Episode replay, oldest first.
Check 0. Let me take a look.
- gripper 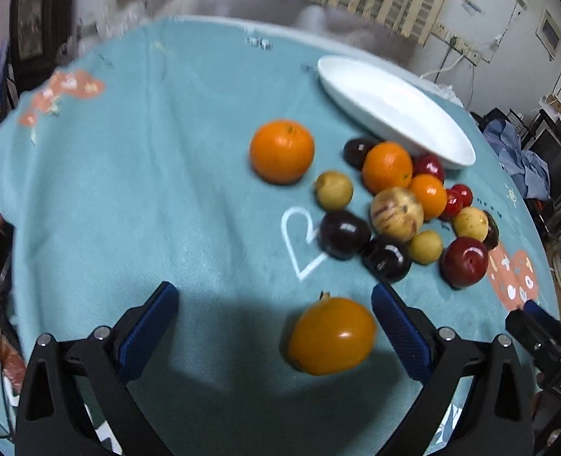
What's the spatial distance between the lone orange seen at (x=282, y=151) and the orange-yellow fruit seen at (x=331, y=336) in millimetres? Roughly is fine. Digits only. 111
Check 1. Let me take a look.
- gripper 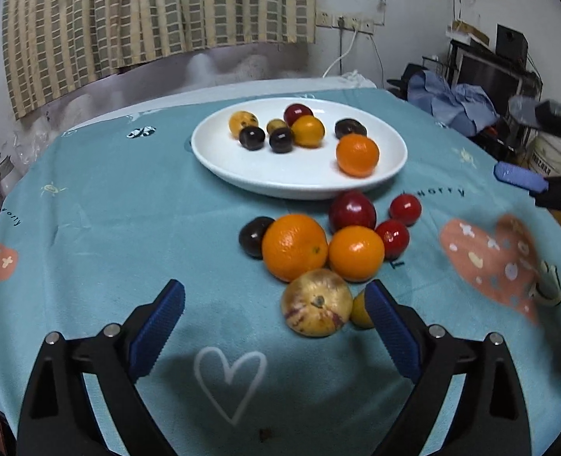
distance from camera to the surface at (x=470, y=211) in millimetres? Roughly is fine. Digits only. 203
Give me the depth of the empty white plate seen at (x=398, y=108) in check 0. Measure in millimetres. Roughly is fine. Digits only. 306
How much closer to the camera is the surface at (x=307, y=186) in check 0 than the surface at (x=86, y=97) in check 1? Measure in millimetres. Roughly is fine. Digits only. 508
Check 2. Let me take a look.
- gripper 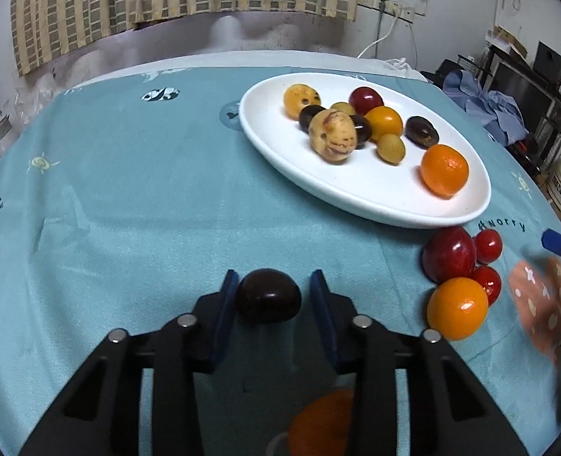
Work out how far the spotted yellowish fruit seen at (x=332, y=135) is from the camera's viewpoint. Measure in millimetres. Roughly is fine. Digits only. 166
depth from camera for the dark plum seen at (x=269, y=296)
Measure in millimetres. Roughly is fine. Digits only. 102
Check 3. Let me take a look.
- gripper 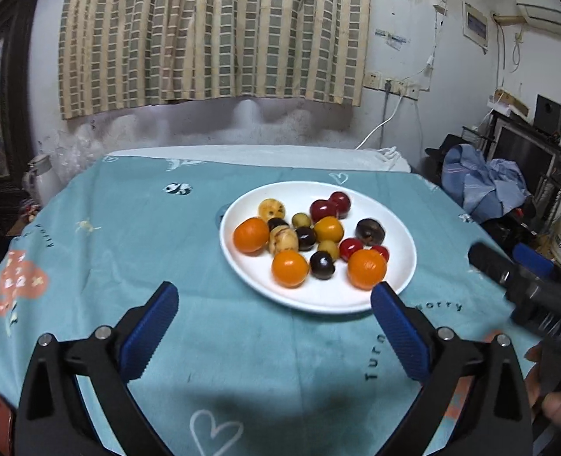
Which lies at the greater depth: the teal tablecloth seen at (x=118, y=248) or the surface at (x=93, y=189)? surface at (x=93, y=189)
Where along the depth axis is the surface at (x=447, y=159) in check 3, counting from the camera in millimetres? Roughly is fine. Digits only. 881
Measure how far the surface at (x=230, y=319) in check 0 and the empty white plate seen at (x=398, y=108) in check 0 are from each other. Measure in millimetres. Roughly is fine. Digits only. 368
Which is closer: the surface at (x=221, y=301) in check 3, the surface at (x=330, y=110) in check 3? surface at (x=221, y=301) in check 3
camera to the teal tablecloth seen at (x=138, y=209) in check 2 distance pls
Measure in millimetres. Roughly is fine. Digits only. 148
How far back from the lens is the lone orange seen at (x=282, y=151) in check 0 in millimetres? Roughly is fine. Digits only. 146
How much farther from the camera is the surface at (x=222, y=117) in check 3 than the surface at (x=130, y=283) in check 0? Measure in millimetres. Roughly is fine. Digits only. 870
